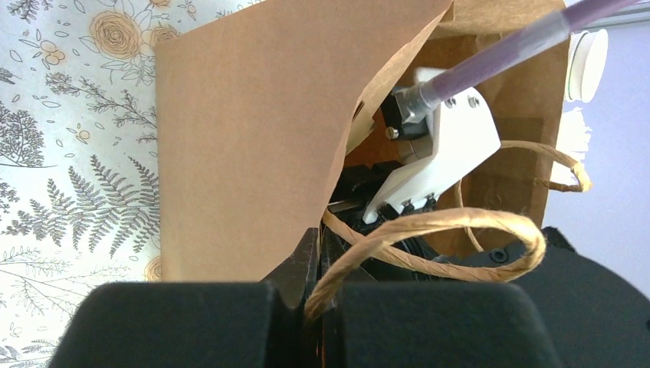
[request] How far back from the lens is the point at (275, 215), in cm? Round it. Leave out the unit.
[reply] 17
[request] Quick one: depth of the point at (284, 57), in cm? Round it. Leave out the unit.
[reply] 15
[request] closer one? the point at (505, 169) / the point at (321, 251)
[reply] point at (321, 251)
[request] From where this photo was taken, how far away is the point at (310, 121), in cm? Round it. Leave out the unit.
[reply] 14
[request] Estimate the camera's range to the point at (169, 267). (Unit: cm) Round it. Leave out the unit.
[reply] 33
